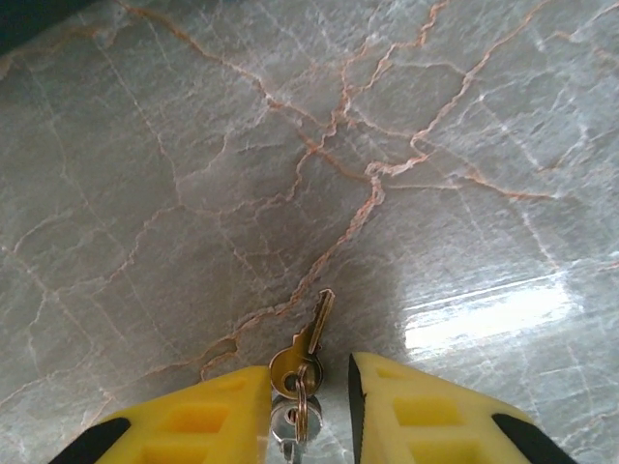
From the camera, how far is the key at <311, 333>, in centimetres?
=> 10
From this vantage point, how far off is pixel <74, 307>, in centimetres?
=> 9
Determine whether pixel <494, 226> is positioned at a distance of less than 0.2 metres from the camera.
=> yep
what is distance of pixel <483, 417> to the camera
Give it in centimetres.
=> 6
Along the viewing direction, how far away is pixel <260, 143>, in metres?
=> 0.09
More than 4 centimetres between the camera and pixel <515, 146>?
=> yep
